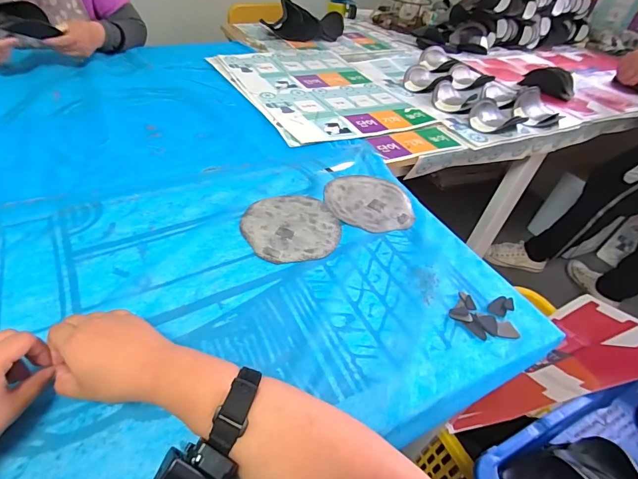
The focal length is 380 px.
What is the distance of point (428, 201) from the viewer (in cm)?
236.2

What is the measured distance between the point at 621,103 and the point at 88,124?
1.639m

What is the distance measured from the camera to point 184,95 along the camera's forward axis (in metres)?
0.907

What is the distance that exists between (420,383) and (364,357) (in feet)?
0.211

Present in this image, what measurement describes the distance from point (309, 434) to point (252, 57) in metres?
1.138

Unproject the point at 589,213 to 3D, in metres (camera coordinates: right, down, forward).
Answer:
(1.070, -0.105, 1.589)

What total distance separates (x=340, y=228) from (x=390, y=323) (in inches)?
7.07

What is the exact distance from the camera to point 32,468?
1.029ft

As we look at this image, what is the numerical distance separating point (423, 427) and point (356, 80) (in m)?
0.994

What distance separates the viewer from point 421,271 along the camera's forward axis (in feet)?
1.787

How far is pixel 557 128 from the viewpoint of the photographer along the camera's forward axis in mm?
1086

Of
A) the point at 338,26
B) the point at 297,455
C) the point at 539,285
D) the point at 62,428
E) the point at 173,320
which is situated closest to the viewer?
the point at 297,455

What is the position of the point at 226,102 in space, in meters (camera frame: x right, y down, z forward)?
(-0.225, -0.332, 0.897)

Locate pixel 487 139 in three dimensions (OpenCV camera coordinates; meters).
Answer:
(0.404, -0.242, 0.940)

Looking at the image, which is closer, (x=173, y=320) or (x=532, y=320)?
(x=173, y=320)

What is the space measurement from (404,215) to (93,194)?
0.512m

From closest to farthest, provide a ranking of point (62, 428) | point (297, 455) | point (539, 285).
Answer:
point (297, 455)
point (62, 428)
point (539, 285)

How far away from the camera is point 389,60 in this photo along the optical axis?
1329 millimetres

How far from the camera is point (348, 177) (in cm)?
71.3

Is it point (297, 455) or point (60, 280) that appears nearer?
point (297, 455)

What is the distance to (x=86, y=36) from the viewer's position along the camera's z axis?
96.6 cm

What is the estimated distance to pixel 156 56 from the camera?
1.108 m

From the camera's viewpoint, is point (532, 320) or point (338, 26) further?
point (338, 26)
